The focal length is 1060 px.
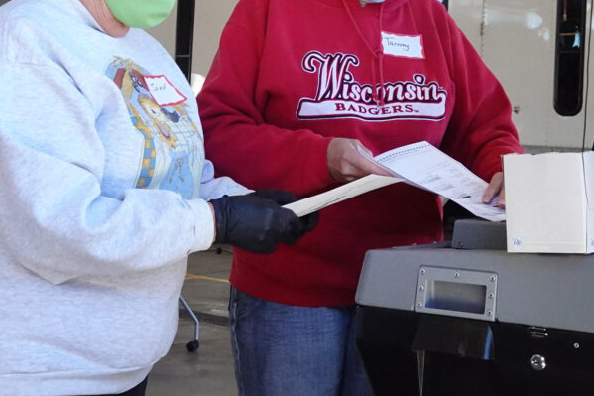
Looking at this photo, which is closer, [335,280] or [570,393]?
[570,393]

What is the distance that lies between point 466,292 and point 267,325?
0.54 m

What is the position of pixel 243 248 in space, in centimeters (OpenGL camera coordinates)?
(-7, -7, -145)

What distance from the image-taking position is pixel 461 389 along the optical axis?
131cm

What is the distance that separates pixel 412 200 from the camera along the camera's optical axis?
1.83 metres

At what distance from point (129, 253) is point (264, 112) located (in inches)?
25.9

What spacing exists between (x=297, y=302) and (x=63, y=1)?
2.11 feet

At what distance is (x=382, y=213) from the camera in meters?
1.81

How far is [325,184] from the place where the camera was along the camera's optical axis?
1.71 m

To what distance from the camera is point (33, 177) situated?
3.92 feet

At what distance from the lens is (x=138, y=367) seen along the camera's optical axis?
1359mm

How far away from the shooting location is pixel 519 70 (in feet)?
18.3

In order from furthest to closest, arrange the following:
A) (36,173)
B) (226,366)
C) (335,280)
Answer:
(226,366), (335,280), (36,173)

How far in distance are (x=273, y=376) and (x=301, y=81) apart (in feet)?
1.62

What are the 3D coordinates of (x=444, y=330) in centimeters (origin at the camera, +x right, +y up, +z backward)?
(18, -16, -131)

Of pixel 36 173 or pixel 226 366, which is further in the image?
pixel 226 366

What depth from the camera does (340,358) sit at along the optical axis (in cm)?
178

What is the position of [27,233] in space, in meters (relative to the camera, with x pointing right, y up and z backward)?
(-0.31, -0.04, -1.22)

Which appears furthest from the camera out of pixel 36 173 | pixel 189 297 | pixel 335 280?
pixel 189 297

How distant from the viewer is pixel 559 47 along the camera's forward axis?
5417 mm

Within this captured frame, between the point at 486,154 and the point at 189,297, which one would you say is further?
the point at 189,297

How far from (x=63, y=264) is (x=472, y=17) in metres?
4.84

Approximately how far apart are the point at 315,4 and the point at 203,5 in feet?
17.5
